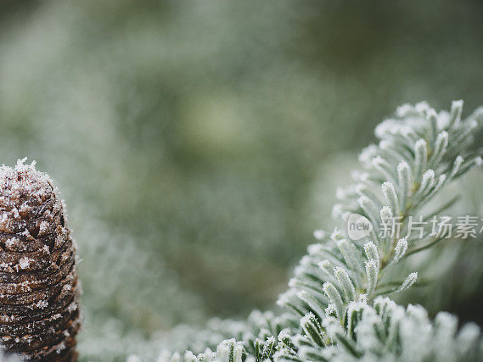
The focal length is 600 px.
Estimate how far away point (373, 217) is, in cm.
23.6
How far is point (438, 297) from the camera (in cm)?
31.3
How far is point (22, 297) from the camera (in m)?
0.223
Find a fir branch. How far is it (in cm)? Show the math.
Pixel: (383, 203)
Opposite edges: (303, 314), (461, 103)
Apparent span = √((461 - 303)² + (314 - 103)²) = 264 px
Real span ≈ 10.4 cm
Distance = focal length × real span / apparent span = 600 × 10.4 / 264 = 23.6 cm
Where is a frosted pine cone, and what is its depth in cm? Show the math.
Pixel: (19, 270)
Opposite edges: (8, 167), (25, 359)
Apparent span = √((25 - 8)² + (359 - 167)²) = 193 px
Real span ≈ 7.2 cm
Distance = focal length × real span / apparent span = 600 × 7.2 / 193 = 22.4 cm
